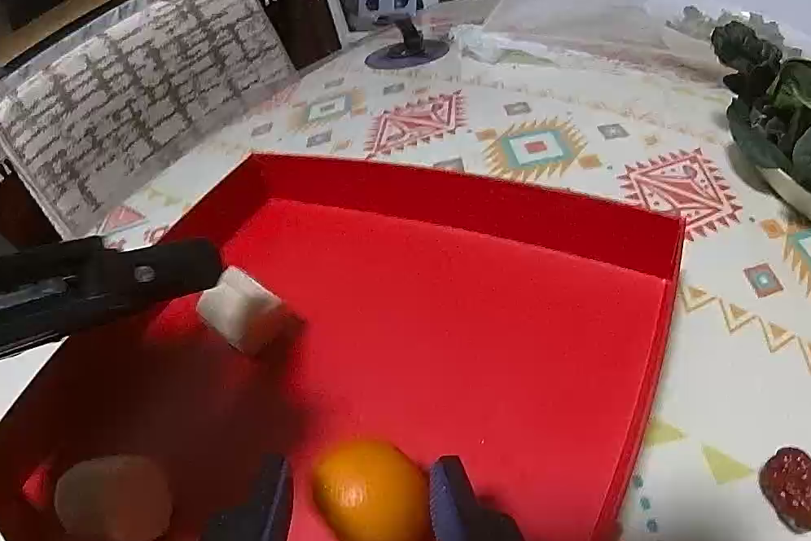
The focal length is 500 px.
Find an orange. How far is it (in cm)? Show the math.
Pixel: (371, 490)
Edge pixels: (332, 528), (417, 466)
Size in the image = √((417 - 332)² + (528 - 466)²) = 105 px
Physical size ≈ 3.0 cm
Depth = focal length · physical size / size in the image = 500 · 3.0 / 105 = 14.3 cm
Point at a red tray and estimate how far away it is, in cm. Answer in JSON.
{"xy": [488, 322], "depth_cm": 19.8}
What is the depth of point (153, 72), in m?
0.531
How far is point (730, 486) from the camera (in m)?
0.130
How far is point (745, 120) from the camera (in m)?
0.202
